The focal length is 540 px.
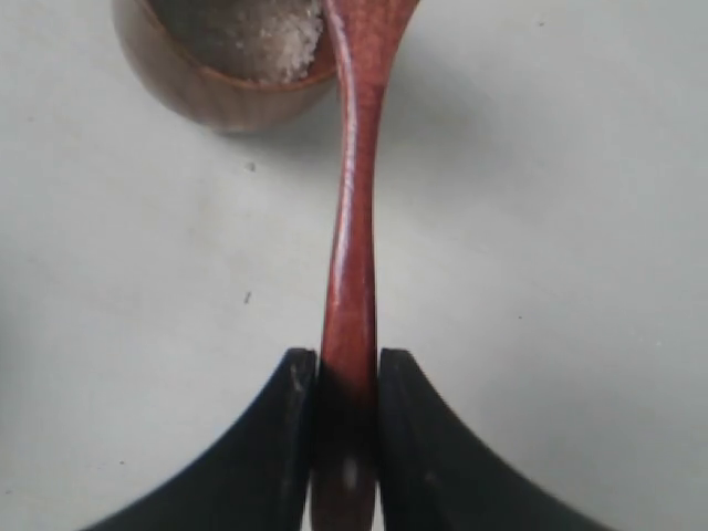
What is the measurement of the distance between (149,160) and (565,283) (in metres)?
0.203

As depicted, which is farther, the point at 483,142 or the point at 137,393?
the point at 483,142

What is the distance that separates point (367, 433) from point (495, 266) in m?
0.173

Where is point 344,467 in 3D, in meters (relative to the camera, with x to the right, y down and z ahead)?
(-0.001, 0.041, 0.101)

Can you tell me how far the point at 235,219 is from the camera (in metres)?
0.215

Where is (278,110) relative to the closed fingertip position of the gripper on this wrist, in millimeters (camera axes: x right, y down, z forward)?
(-20, -69, 33)

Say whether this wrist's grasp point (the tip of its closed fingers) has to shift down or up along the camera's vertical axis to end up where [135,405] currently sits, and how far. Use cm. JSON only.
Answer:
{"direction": "down", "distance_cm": 2.9}

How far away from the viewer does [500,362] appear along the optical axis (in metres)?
0.266

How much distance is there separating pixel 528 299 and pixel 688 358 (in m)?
0.119

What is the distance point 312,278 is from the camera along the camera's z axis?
0.228 metres

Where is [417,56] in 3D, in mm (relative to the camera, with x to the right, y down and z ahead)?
(28, -81, 238)

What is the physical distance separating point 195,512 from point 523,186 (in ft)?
0.762

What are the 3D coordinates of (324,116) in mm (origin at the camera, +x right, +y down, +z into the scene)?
(-12, -52, 225)

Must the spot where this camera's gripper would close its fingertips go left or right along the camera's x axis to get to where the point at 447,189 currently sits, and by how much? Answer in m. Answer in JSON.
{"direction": "right", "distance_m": 0.044}

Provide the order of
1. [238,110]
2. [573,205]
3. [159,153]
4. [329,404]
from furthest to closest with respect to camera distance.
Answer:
[573,205] → [159,153] → [238,110] → [329,404]

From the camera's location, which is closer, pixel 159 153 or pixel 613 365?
pixel 159 153

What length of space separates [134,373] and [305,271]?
2.98 inches

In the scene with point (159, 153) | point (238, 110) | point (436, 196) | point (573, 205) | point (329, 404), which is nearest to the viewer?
point (329, 404)

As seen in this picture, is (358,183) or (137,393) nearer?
(358,183)

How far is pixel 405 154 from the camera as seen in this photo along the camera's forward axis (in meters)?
0.240

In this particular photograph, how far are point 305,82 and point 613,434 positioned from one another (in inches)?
10.26

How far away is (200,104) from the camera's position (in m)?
0.151

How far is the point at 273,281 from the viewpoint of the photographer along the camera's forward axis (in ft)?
0.731

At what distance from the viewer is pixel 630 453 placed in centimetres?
30.2

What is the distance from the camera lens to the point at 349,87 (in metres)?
0.119

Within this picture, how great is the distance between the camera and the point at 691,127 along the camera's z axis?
0.298 meters

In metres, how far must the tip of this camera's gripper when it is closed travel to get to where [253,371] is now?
0.112
